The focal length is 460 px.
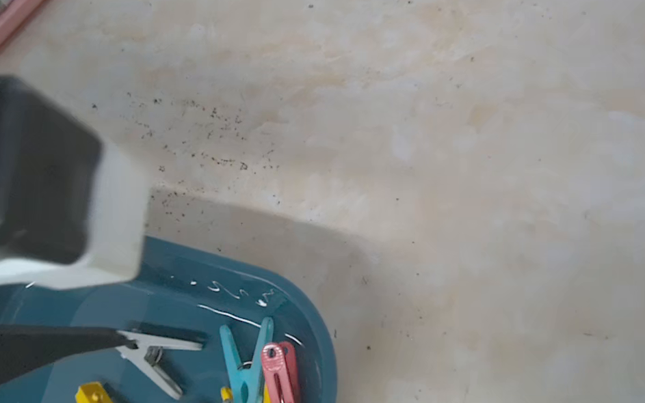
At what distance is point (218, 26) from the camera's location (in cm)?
35.3

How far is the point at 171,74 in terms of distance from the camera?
344 millimetres

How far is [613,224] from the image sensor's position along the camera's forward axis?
25.0cm

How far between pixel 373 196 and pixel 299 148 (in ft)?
0.193

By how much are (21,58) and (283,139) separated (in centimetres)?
24.1

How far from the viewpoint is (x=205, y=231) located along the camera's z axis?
0.292 metres

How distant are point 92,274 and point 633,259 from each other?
0.257 meters

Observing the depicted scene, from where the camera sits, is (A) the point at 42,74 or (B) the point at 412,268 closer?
(B) the point at 412,268

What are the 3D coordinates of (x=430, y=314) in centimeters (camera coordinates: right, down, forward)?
(5.9, 5.9, 24.9)

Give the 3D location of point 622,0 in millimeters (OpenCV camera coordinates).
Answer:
(188, -117, 299)

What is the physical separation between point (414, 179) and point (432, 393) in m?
0.115

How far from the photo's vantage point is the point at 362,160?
0.291 meters

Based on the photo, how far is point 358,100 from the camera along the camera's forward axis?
12.10 inches

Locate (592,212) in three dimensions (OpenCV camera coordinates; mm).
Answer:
(149, 6, 254)

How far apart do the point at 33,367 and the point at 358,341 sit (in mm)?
156

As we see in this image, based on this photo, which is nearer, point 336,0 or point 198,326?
point 198,326

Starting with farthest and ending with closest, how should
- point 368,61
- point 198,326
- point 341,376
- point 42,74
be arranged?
point 42,74
point 368,61
point 198,326
point 341,376

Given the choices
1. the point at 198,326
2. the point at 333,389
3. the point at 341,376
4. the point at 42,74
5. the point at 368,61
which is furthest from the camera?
the point at 42,74

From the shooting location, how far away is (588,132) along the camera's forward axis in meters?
0.271

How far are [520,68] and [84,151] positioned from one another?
27.0 cm

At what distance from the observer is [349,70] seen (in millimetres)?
317

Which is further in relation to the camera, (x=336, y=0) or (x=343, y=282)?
(x=336, y=0)

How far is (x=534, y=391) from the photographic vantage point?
0.227 m
